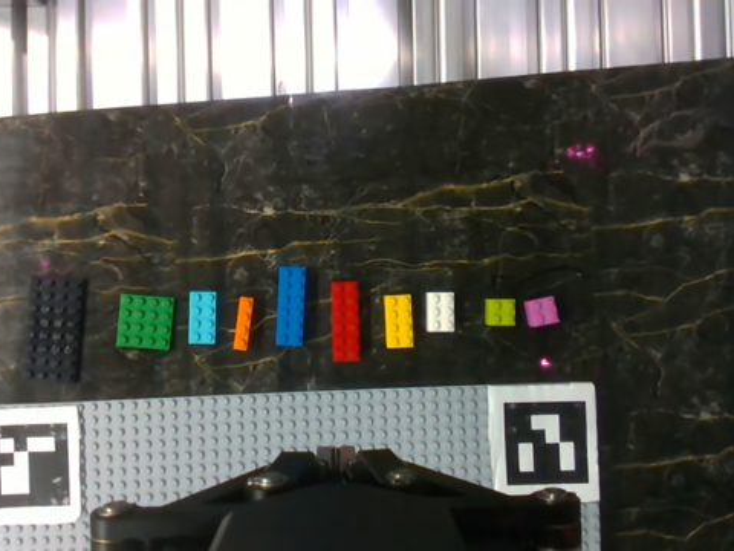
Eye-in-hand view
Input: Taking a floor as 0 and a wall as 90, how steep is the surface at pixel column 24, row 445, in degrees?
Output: 1 degree
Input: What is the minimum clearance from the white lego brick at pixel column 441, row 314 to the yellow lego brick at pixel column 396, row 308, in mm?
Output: 9mm
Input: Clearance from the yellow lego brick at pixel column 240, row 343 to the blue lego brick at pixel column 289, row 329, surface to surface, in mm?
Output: 14mm
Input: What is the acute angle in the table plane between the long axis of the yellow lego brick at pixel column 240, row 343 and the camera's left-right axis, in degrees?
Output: 83 degrees
